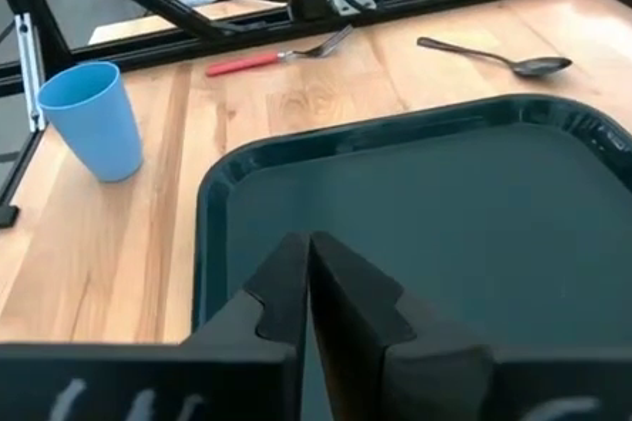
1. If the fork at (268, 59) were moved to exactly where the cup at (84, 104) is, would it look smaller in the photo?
no
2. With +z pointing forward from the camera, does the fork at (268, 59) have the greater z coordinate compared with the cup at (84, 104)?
yes
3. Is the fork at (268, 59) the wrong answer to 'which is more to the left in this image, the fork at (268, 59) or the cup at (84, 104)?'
yes
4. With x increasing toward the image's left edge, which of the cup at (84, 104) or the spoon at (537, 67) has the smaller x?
the spoon
